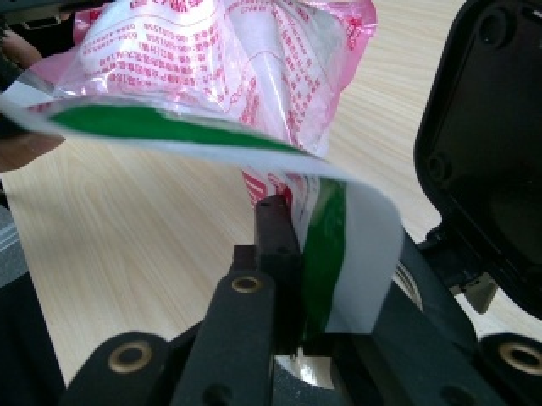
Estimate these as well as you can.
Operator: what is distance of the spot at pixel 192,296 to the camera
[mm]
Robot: Roughly 239mm.
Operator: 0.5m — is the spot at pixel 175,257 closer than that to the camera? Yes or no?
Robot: Yes.
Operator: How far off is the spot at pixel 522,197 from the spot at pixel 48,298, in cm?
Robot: They're about 28.9cm apart.
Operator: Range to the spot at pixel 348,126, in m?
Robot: Close to 0.307m.
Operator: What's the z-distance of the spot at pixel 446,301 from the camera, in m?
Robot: Roughly 0.124m from the viewpoint.
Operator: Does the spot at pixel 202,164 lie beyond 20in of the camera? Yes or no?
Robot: No.
